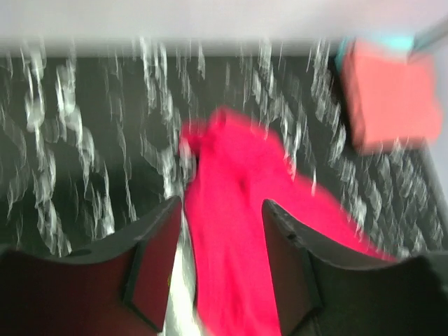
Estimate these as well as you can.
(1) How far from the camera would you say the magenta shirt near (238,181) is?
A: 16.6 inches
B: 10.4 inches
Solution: A
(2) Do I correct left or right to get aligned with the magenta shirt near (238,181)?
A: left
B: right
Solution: B
